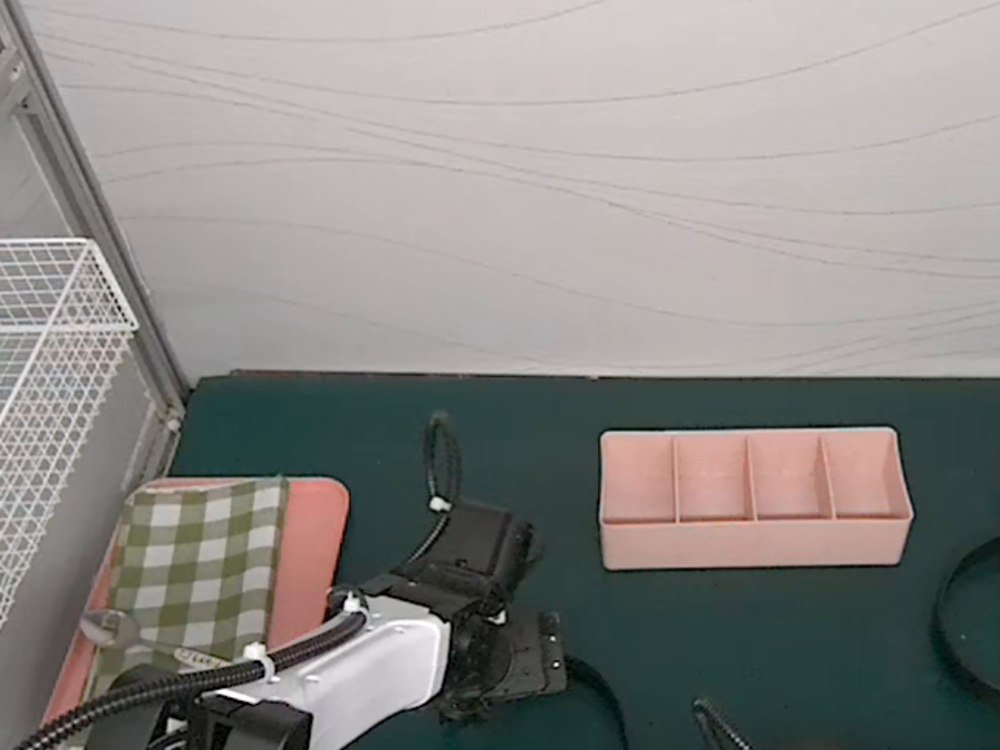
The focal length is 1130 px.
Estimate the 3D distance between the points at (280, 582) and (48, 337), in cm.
40.2
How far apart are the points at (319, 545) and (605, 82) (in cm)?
51.4
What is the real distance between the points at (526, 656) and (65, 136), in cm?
62.8
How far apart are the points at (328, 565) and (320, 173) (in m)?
0.36
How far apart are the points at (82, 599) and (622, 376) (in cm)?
58.1
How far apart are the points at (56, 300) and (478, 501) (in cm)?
29.7
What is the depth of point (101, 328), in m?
0.78
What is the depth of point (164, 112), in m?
1.01
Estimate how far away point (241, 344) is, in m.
1.23
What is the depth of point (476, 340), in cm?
121.1
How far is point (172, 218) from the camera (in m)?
1.10
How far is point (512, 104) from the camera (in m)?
1.03
